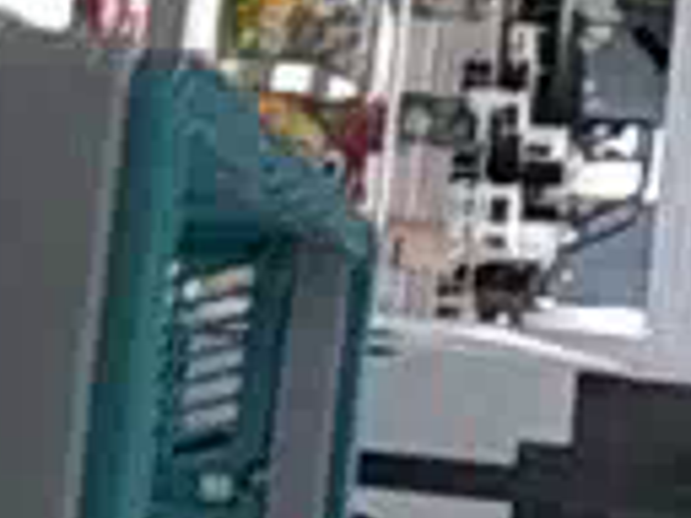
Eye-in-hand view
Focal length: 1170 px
(1) For my depth test, please say which of point (288, 326) and point (78, 218) is the farther object.
Solution: Point (288, 326) is the farther one.
(2) Work out how far point (542, 299) is from the camera's viewpoint. Give it in centimetres.
Solution: Maybe 667.1 cm.
(3) Which object lies further away from the lens, point (72, 348) or point (542, 294)?
Solution: Point (542, 294) is the more distant one.
(4) How far back from the lens is point (126, 164)? Give it in centimetres.
Solution: The camera is 27.6 cm from point (126, 164).
(5) how far between point (56, 455) and point (78, 218)
Give it in centimetres.
Solution: 5.4 cm
(6) Give the depth of point (56, 455) relative to the camera. Give it in centimetres.
Solution: Somewhere near 26.2 cm.
(7) What distance separates point (542, 299) from point (72, 348)? Give it in centimetres.
Solution: Roughly 651.8 cm in a straight line.
